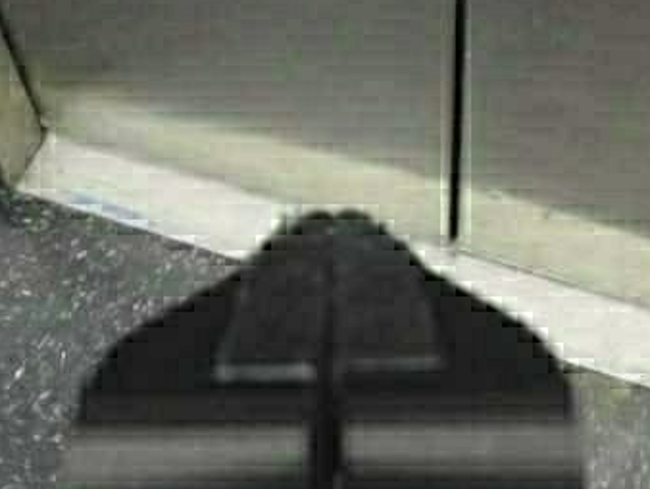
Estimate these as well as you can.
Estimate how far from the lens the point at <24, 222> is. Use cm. I'd say 132.9 cm.
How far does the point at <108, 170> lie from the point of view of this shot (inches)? It's roughly 52.7 in from the lens.
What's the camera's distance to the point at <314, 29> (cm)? Its depth is about 99.0 cm.
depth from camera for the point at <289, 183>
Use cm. About 123.1 cm.
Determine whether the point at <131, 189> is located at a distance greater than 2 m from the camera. no
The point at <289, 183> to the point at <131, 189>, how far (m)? approx 0.193 m
